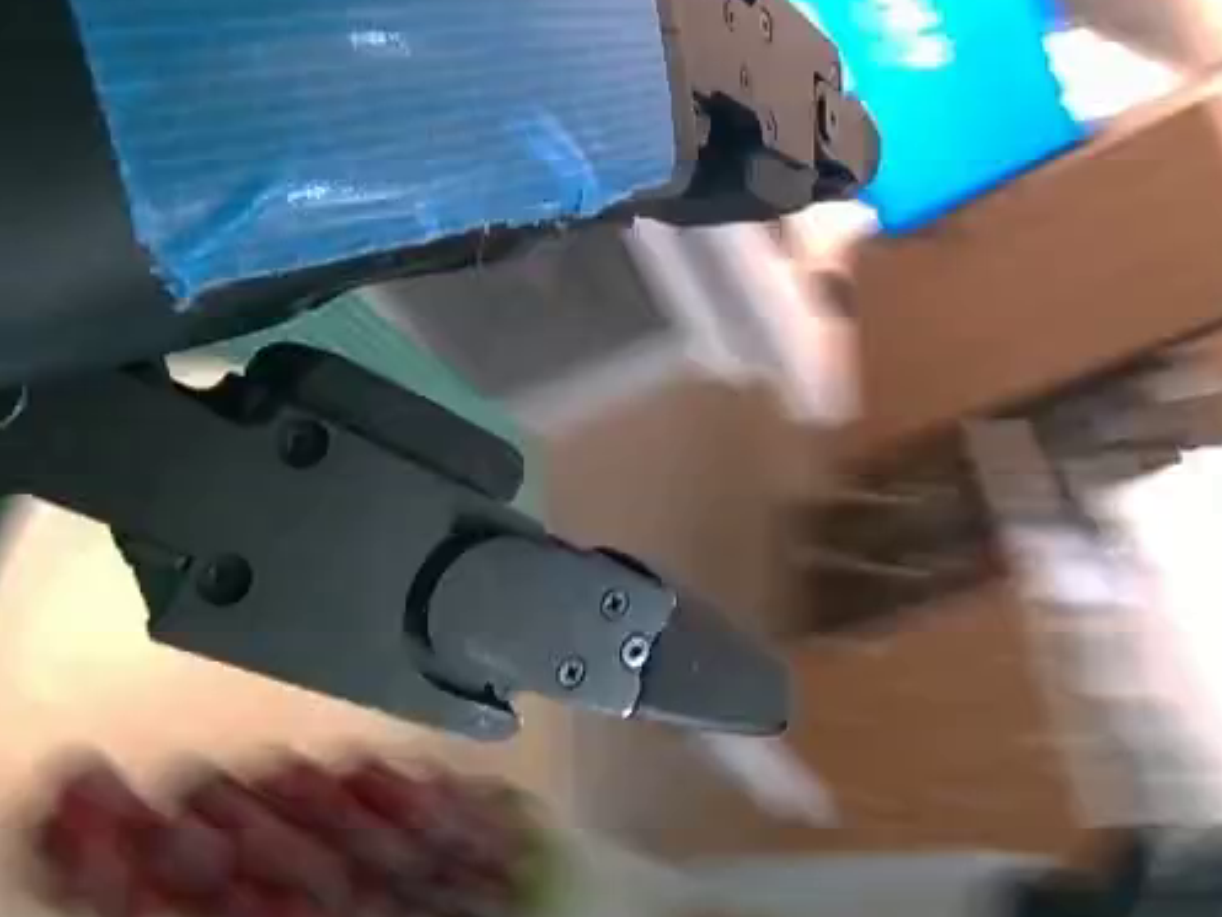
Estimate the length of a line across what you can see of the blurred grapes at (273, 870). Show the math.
Actual size ~ 16.4 cm
Endpoints: (45, 870), (529, 870)
Size in the image = 529 - 45 = 484 px
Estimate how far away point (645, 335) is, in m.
1.674
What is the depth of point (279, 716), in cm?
35.6
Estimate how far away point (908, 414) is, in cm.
356.6
